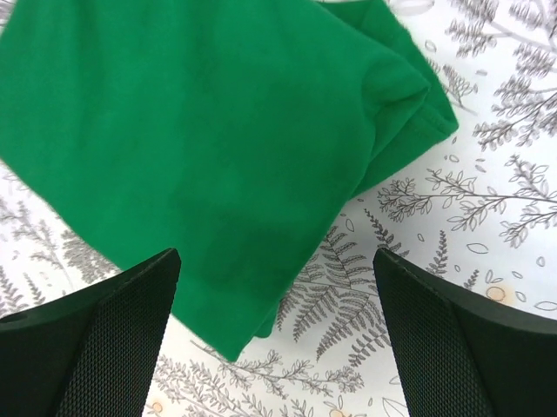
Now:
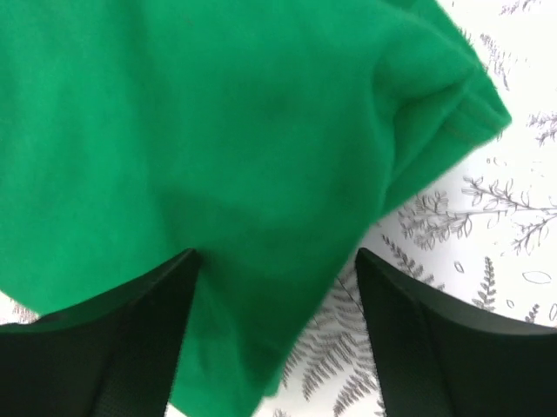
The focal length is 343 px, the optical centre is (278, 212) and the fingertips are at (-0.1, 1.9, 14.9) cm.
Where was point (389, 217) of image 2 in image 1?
[371, 195]
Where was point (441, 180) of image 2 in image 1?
[411, 169]
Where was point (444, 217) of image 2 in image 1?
[411, 197]
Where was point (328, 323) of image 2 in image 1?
[318, 277]
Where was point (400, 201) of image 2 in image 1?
[378, 181]
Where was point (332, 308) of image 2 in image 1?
[323, 266]
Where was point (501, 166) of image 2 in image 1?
[455, 161]
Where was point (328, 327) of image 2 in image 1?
[318, 280]
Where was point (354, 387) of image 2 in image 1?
[334, 332]
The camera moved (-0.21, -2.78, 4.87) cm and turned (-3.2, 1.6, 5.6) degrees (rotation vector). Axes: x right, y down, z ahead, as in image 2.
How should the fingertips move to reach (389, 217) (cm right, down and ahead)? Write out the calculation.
Match in image 1: (371, 195)
Lens distortion: small
Corrected for the turn = (371, 195) rotated by (3.2, -1.6, -5.6) degrees = (358, 167)
Shift in y = 167 - 217 = -50 px
Pixels from centre = 167 - 212 = -45 px
Depth = (focal length · move down - pixels from centre · move ahead) / shift = (343 · (-2.78) - (-45) · 4.87) / (-50) = (-953.54 - (-219.15)) / (-50) = -734.39 / (-50) = 14.7 cm
Right of the camera = (x - centre x) · depth / focal length = (389 - 278) · 14.7 / 343 = 4.8 cm
Down from the camera = (y - centre y) · depth / focal length = (217 - 212) · 14.7 / 343 = 0.2 cm
From the fingertips = (right, down, depth) - fingertips = (4.8, 0.2, 14.7) - (-0.1, 1.9, 14.9) = (4.9, -1.7, -0.2) cm
Would the fingertips close on that exact spot? maybe
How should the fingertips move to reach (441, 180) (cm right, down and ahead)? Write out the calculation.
Match in image 1: (411, 169)
Lens distortion: small
Corrected for the turn = (411, 169) rotated by (3.2, -1.6, -5.6) degrees = (396, 138)
Shift in x = 396 - 441 = -45 px
Pixels from centre = 396 - 278 = 118 px
Depth = (focal length · move right - pixels from centre · move ahead) / shift = (343 · (-0.21) - 118 · 4.87) / (-45) = (-72.03 - 574.66) / (-45) = -646.69 / (-45) = 14.4 cm
Right of the camera = (x - centre x) · depth / focal length = (441 - 278) · 14.4 / 343 = 6.8 cm
Down from the camera = (y - centre y) · depth / focal length = (180 - 212) · 14.4 / 343 = -1.3 cm
From the fingertips = (right, down, depth) - fingertips = (6.8, -1.3, 14.4) - (-0.1, 1.9, 14.9) = (6.9, -3.2, -0.5) cm
Would the fingertips close on that exact spot? no
